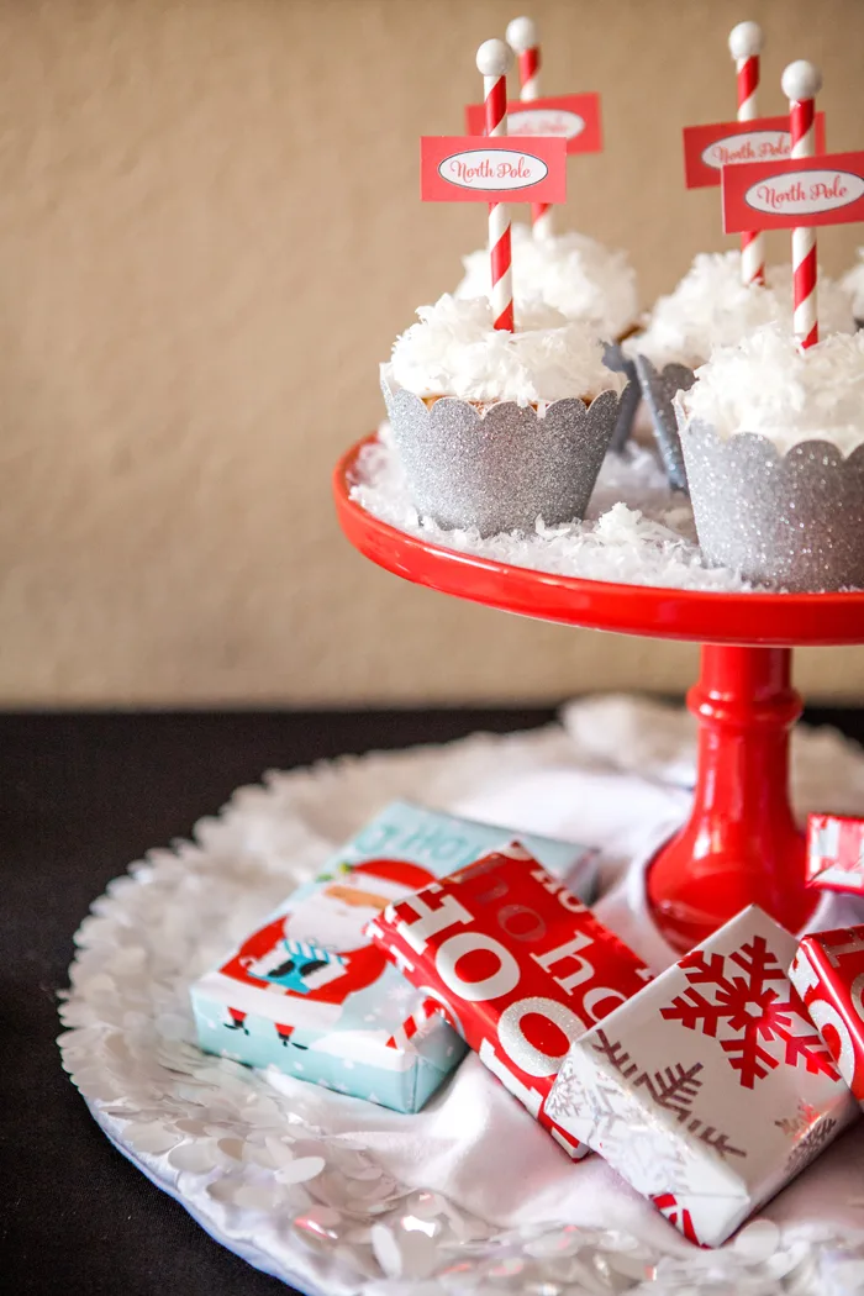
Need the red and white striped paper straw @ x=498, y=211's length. 8.7 centimetres.
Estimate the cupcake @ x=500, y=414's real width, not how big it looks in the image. 7.5 centimetres.
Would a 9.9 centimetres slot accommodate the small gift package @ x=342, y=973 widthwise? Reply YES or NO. YES.
